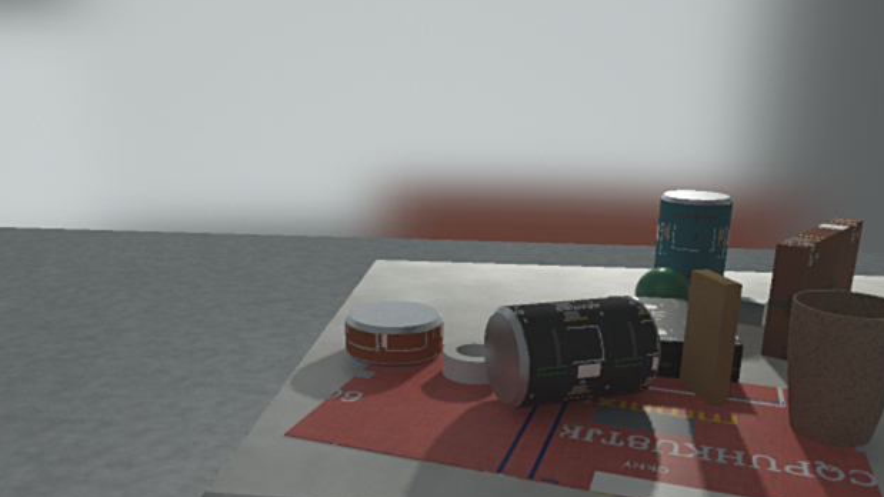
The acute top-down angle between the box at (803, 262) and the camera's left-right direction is 50°.
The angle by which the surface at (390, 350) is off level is 90°.
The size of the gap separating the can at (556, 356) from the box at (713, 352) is 40 millimeters.
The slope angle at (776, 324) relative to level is 90°.
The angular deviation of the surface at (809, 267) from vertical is 1°.
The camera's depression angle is 12°.
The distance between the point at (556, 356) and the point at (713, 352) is 125 millimeters.
